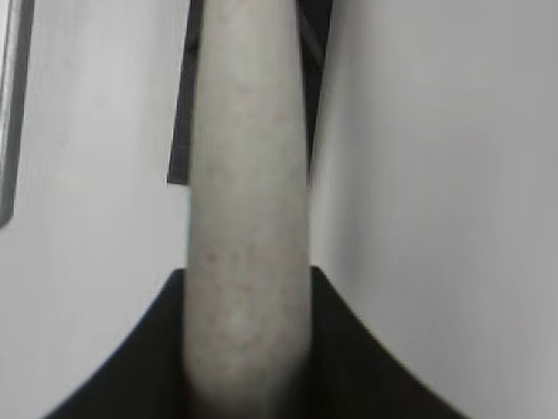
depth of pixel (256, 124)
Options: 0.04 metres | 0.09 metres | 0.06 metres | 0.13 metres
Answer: 0.09 metres
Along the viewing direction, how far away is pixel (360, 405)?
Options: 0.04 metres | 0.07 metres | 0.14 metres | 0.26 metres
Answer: 0.07 metres
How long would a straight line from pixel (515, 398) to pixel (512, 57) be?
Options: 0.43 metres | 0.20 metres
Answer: 0.20 metres
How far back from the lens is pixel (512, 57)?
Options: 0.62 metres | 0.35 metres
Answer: 0.35 metres
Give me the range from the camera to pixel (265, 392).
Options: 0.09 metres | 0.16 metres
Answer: 0.09 metres
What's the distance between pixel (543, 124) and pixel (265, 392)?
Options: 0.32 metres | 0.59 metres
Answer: 0.32 metres
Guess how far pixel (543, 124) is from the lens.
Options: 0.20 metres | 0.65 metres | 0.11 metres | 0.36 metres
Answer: 0.36 metres
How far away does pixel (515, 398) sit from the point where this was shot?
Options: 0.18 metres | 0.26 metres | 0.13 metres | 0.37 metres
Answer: 0.37 metres
